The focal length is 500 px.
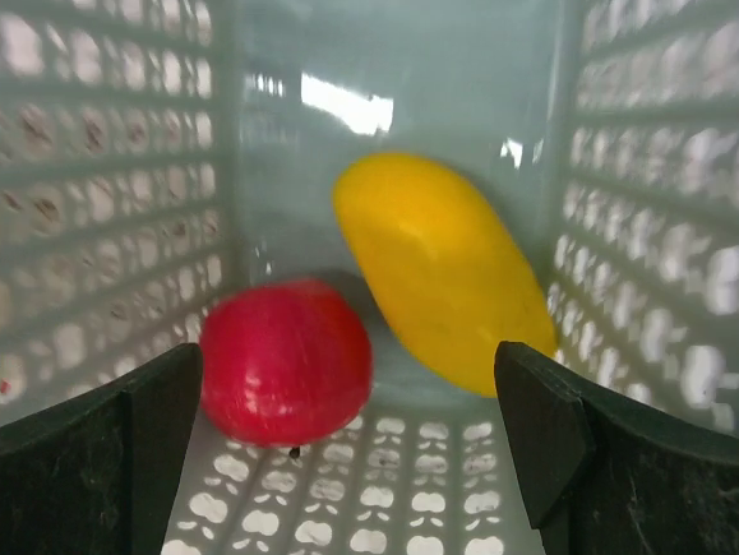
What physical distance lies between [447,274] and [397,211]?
32 millimetres

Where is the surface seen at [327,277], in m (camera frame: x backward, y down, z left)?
(-0.272, 0.000, 0.023)

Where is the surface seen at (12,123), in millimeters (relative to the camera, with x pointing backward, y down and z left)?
(-136, -42, 97)

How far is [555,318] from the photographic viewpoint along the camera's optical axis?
21.8 centimetres

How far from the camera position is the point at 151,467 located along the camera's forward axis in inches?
4.34

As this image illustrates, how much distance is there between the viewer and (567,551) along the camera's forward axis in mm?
97

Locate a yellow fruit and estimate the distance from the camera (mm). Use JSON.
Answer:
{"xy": [446, 273], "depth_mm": 200}

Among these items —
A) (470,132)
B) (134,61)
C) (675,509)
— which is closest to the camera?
(675,509)

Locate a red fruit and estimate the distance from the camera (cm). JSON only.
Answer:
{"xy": [286, 362], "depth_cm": 19.6}

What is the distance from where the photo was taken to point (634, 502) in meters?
0.07

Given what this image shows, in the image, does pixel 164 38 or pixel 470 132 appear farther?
pixel 470 132

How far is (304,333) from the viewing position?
203mm

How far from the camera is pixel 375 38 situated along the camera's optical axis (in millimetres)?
236

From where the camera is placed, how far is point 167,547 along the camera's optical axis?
7.20 inches

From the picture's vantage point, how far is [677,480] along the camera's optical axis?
63 millimetres

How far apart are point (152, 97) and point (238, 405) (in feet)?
0.40

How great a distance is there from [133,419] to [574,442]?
0.286ft

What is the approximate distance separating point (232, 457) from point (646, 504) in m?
0.19

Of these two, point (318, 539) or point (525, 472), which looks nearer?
point (525, 472)
